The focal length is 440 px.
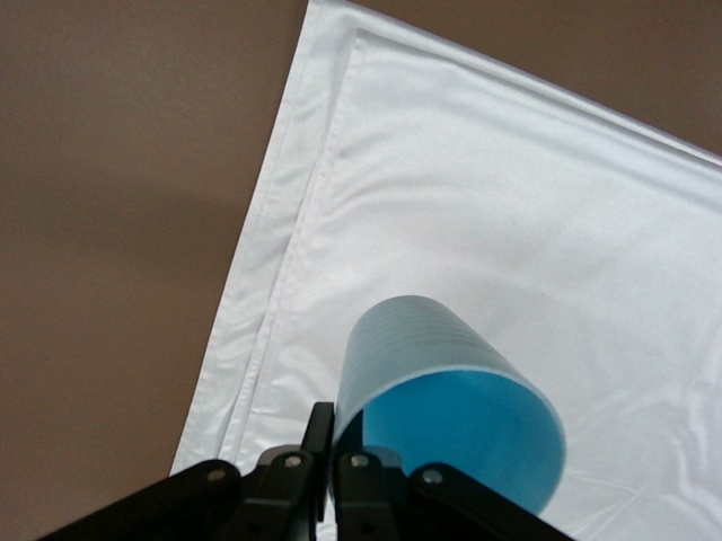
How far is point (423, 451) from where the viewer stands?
20.3 centimetres

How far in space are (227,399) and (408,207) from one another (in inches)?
9.90

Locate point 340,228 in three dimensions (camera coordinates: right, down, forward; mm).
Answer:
(-22, -42, 388)

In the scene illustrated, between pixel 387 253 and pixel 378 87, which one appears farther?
pixel 387 253

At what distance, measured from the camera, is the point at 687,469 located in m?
0.490

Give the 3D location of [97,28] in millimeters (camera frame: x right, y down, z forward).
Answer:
(-207, -191, 336)

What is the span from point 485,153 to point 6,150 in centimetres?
39.8

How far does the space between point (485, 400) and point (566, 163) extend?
0.909 feet

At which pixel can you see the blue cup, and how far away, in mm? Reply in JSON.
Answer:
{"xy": [450, 416], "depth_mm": 208}

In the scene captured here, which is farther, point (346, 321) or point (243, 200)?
point (346, 321)

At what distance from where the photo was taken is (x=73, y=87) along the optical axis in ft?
1.131

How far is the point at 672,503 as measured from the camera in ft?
1.642

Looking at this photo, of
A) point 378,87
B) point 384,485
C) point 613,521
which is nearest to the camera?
point 384,485

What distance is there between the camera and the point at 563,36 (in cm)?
36.3

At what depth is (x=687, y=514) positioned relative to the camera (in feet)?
1.661

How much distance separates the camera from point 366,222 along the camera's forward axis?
1.275ft

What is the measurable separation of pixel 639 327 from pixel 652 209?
0.120 meters

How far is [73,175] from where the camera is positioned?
36.1cm
